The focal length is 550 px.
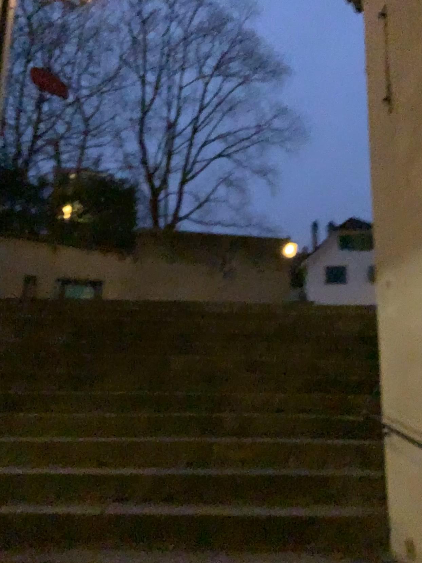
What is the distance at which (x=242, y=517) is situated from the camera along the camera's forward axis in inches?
130

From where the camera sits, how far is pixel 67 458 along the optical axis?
3783mm

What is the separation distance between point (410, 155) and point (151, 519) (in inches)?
99.0

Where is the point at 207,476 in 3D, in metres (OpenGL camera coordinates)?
(-0.03, -1.31, -3.68)

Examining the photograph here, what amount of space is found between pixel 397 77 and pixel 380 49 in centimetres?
38

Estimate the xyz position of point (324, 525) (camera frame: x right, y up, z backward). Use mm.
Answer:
(674, -1451, -3260)

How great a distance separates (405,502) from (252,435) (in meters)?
1.58

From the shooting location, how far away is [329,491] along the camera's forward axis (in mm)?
3522

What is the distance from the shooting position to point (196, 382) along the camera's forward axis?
4.99m

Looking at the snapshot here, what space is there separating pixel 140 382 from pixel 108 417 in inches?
26.2

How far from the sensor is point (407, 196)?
2.83 metres

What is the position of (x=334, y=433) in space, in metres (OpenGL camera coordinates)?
(0.95, -1.17, -4.20)

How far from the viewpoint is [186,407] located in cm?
450

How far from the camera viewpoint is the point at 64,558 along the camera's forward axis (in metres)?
2.89

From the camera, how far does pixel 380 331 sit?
2999 millimetres

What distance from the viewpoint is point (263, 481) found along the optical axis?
3645mm
